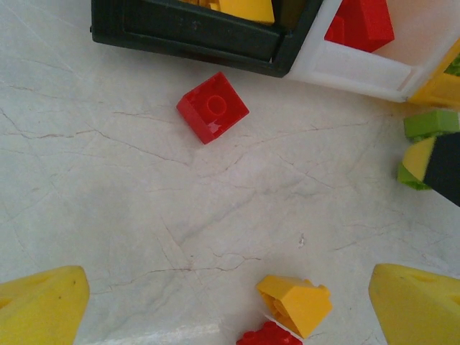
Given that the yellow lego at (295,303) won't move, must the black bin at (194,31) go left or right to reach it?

right

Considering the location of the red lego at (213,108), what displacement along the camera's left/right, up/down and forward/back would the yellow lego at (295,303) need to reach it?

51 mm to the left, then 120 mm up, then 3 mm forward

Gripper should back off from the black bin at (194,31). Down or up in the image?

down

